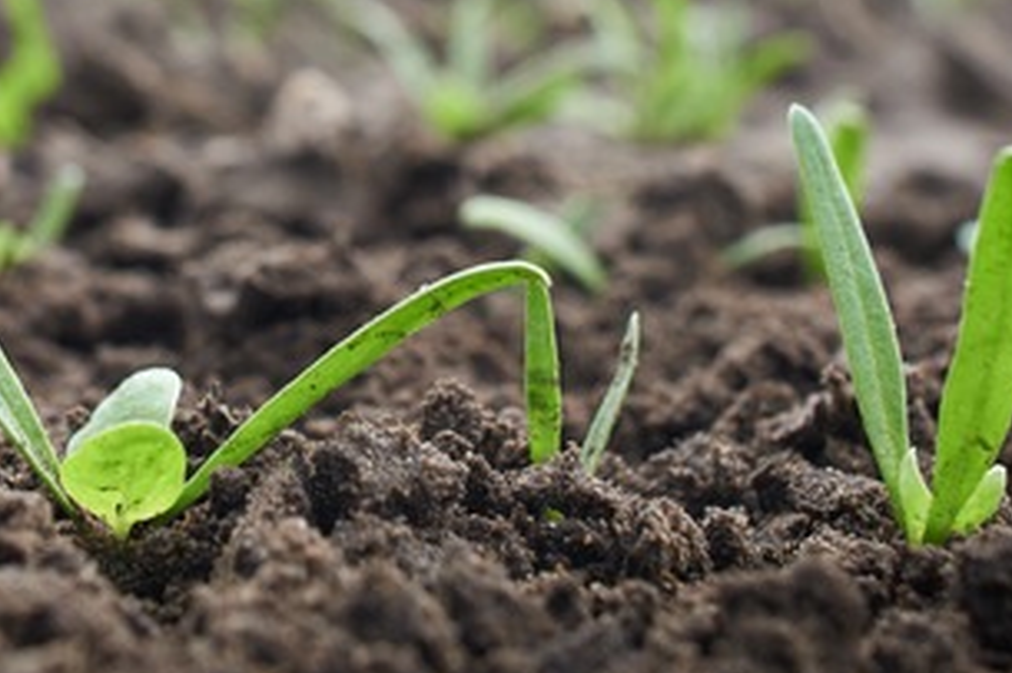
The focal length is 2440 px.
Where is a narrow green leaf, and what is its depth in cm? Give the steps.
Location: (861, 316)
Edges: (801, 107), (914, 532)
Span in the image = √((914 - 801)² + (532 - 107)²) = 440 px
Physical span ≈ 3.7 cm
Distance from the camera = focal length × physical span / span in the image = 2440 × 3.7 / 440 = 20.5 cm
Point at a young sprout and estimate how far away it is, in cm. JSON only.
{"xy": [144, 402], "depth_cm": 19.5}
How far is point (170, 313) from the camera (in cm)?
28.6
